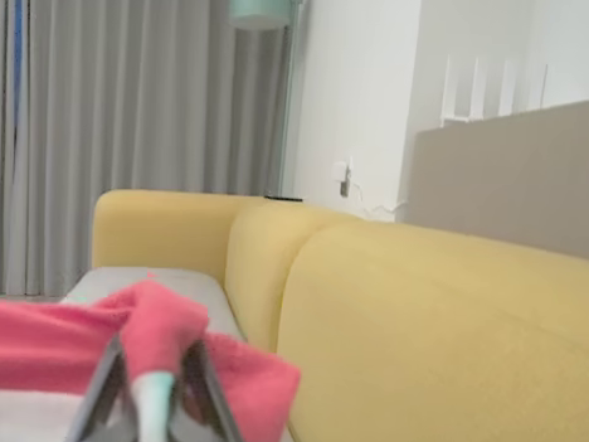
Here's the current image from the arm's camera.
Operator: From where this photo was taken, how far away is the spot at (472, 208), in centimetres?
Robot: around 132.8 centimetres
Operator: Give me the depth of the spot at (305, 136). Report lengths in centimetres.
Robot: around 285.5 centimetres
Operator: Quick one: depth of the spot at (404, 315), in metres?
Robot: around 0.756 metres
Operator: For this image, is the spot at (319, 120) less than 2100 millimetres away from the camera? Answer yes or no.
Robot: no
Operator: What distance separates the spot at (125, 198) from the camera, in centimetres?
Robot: around 260.0 centimetres
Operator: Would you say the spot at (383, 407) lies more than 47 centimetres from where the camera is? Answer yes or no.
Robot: yes
